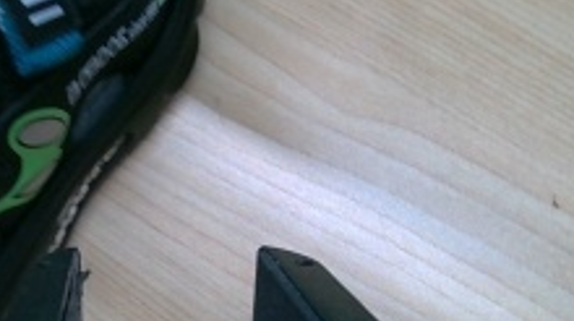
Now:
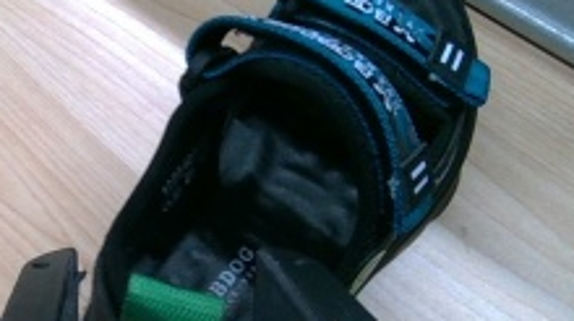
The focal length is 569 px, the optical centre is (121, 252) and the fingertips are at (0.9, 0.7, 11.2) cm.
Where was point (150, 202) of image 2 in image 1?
out of view
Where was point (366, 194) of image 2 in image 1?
out of view
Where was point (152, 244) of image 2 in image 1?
out of view
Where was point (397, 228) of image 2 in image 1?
[20, 67]
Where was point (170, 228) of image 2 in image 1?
out of view
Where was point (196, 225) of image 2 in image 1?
out of view
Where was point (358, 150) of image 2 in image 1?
out of view
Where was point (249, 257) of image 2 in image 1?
out of view
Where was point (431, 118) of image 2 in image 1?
out of view
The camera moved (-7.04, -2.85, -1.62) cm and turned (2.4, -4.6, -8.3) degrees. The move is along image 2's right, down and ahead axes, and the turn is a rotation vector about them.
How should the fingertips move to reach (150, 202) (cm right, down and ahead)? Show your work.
Match in image 1: out of view, so can't triangulate
Depth by eye ≈ 15.1 cm
Right of the camera = (x - centre x) × depth / focal length = (150 - 121) × 15.1 / 569 = 0.8 cm
Down from the camera = (y - centre y) × depth / focal length = (202 - 252) × 15.1 / 569 = -1.3 cm
From the fingertips = (right, down, depth) - fingertips = (0.8, -1.3, 15.1) - (0.9, 0.7, 11.2) = (-0.1, -2.0, 3.9) cm
Between the fingers? no
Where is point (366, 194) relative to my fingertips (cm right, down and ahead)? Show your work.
Match in image 1: out of view, so can't triangulate
Depth by eye ≈ 13.3 cm
Right of the camera = (x - centre x) × depth / focal length = (366 - 121) × 13.3 / 569 = 5.7 cm
Down from the camera = (y - centre y) × depth / focal length = (194 - 252) × 13.3 / 569 = -1.4 cm
From the fingertips = (right, down, depth) - fingertips = (5.7, -1.4, 13.3) - (0.9, 0.7, 11.2) = (4.8, -2.1, 2.1) cm
Between the fingers? no
